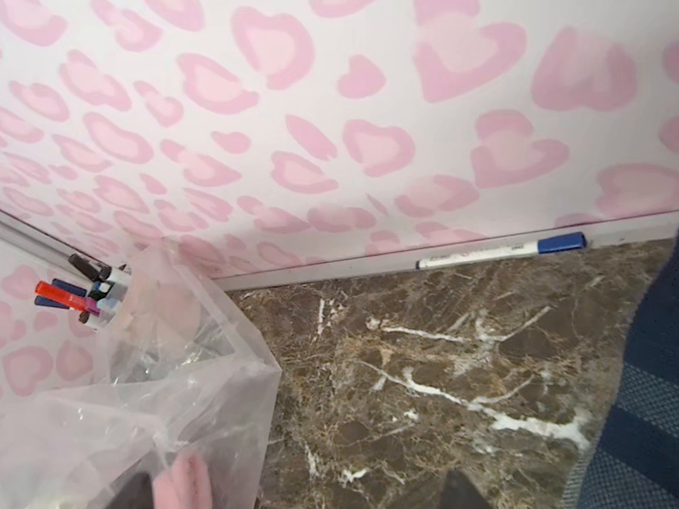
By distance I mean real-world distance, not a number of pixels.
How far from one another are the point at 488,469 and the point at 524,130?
218 mm

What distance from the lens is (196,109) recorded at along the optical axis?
1.276 ft

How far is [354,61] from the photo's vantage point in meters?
0.312

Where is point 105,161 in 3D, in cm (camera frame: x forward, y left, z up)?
(49.8, 26.0, 9.6)

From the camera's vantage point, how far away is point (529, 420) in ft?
1.134

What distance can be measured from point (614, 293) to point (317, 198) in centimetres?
25.0

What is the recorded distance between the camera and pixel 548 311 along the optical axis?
36.8 centimetres

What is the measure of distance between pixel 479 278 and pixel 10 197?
0.642 m

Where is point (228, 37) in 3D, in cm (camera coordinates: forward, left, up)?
(31.4, 7.8, 13.9)

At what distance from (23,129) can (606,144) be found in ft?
1.773

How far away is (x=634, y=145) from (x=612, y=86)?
0.176ft

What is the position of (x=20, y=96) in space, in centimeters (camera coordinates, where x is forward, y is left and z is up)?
(42.8, 31.1, 14.3)

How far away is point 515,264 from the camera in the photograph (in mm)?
399

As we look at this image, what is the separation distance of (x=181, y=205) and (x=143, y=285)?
0.127 m

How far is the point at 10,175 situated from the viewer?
0.581m

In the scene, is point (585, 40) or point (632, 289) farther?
point (632, 289)

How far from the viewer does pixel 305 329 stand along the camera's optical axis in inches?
20.57

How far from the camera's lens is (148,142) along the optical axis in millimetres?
447

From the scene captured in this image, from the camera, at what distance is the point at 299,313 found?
53.9 centimetres

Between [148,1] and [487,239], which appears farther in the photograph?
[487,239]

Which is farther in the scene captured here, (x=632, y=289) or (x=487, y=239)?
(x=487, y=239)

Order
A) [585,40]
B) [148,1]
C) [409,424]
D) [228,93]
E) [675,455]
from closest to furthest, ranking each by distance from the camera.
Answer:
[675,455], [585,40], [148,1], [228,93], [409,424]

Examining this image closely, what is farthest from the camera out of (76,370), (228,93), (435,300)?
(76,370)
